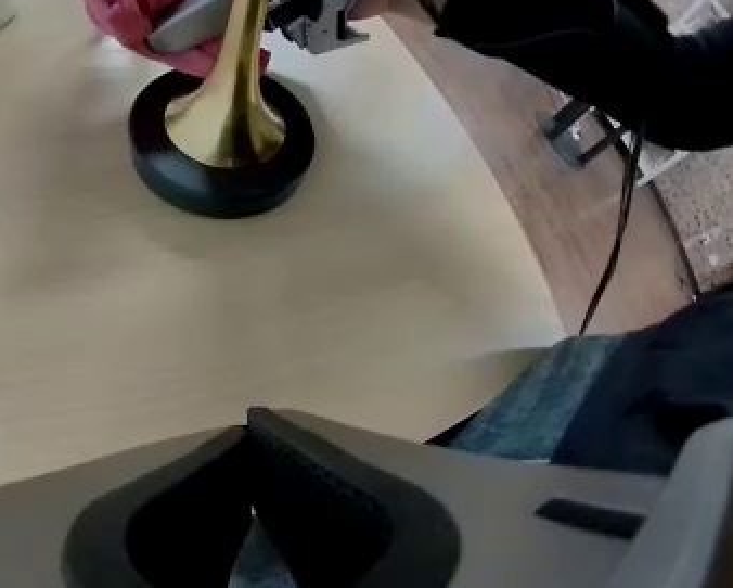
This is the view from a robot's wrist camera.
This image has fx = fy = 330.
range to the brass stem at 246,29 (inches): 5
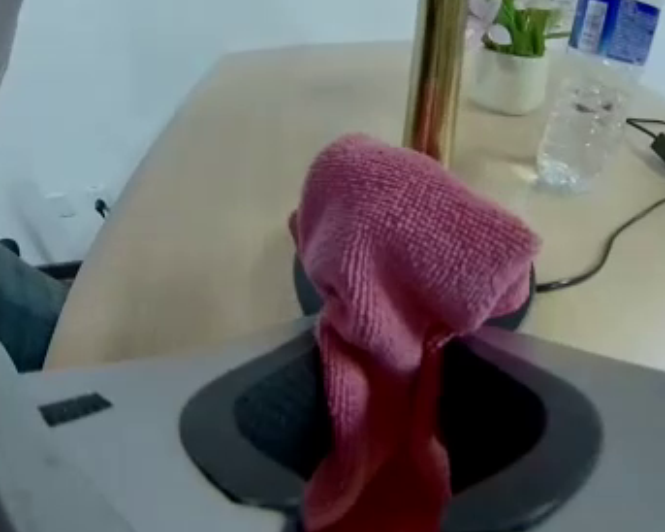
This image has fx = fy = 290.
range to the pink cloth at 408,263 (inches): 3
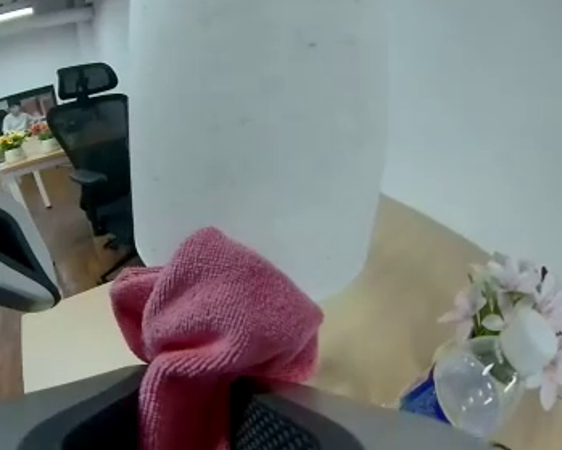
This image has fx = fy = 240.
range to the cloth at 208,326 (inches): 3
